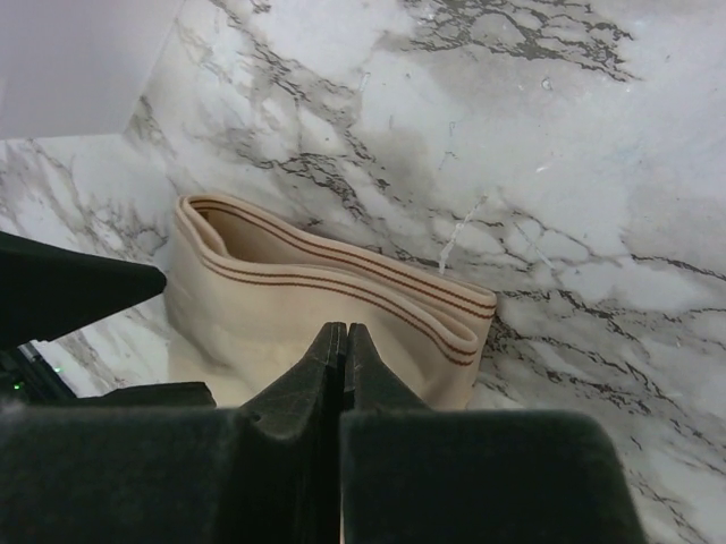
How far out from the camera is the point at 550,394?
14.6 cm

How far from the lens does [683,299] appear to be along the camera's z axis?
0.118 metres

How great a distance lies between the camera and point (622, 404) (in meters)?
0.134

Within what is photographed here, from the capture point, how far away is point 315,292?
0.172 m

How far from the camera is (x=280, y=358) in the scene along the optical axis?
19.8 centimetres

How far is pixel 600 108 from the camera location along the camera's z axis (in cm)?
11.5

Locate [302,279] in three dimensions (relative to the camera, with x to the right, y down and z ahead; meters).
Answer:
(-0.025, 0.002, 0.172)

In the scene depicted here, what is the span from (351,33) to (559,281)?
0.343 feet

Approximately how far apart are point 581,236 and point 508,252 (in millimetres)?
22

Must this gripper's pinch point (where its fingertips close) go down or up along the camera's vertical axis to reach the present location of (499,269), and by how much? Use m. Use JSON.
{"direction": "up", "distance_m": 0.021}

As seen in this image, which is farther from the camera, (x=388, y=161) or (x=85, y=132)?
(x=85, y=132)

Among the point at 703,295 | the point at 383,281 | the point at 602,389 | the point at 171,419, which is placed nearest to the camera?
the point at 171,419

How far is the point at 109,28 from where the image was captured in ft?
0.563

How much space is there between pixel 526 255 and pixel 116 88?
19.2 centimetres

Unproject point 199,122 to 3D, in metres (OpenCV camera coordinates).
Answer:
(-0.075, -0.069, 0.199)

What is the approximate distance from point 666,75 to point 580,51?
0.021 metres

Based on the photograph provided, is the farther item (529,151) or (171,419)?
(529,151)

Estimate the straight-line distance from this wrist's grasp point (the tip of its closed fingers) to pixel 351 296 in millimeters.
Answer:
20

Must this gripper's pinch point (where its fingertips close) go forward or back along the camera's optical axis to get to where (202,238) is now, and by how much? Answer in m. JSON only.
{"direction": "forward", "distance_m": 0.045}

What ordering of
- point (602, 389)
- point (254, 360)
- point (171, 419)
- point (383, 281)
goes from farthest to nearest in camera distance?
point (254, 360) > point (383, 281) > point (602, 389) > point (171, 419)

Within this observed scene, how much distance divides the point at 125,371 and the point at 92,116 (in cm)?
18.6

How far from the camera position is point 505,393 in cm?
15.5

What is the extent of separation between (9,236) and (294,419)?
0.593 feet

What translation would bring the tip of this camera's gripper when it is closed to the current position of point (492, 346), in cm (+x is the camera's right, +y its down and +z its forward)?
(4.9, 0.5, 0.3)

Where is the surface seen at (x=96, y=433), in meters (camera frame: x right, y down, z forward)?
(-0.020, 0.012, 0.032)

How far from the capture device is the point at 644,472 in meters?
0.137

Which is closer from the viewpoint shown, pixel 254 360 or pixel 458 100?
pixel 458 100
